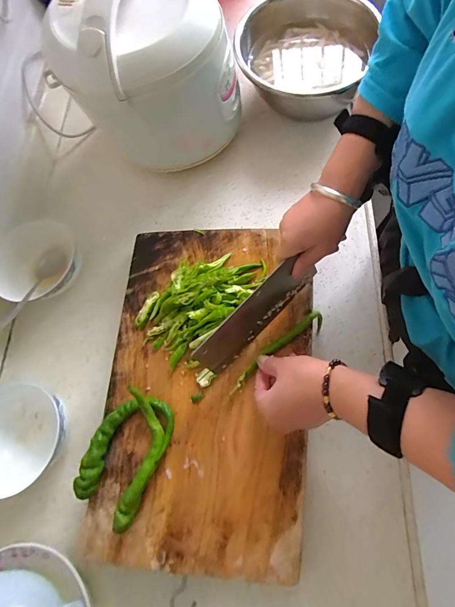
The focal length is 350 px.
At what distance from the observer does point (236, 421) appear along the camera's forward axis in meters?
0.446

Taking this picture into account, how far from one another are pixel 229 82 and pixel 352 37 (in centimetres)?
26.1

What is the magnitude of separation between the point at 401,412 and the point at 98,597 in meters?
0.406

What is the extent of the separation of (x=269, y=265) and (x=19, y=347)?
1.187 feet

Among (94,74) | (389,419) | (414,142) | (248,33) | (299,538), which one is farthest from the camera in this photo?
(248,33)

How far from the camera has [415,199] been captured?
0.754ft

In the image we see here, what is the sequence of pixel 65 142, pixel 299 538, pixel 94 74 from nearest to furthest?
pixel 94 74
pixel 299 538
pixel 65 142

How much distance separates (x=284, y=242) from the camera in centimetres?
37.9

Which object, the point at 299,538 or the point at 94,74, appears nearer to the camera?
the point at 94,74

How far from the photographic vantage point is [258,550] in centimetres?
41.7

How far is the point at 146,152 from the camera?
499mm

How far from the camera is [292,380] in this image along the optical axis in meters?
0.364

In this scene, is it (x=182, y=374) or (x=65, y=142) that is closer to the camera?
(x=182, y=374)

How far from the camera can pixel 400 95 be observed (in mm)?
286

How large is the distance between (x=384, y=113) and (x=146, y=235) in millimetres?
360

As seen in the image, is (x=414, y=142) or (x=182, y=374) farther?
(x=182, y=374)

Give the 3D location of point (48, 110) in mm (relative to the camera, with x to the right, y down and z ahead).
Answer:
(-307, -341, 611)

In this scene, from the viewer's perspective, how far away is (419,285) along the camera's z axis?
32.7 centimetres

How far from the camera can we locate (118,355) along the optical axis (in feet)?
1.621

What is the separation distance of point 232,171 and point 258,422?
14.80 inches

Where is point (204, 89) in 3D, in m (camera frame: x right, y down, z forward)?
(-0.030, -0.284, 0.431)

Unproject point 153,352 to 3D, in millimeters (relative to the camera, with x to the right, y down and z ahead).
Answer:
(-88, 54, 485)

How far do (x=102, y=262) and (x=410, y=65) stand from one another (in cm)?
48.6
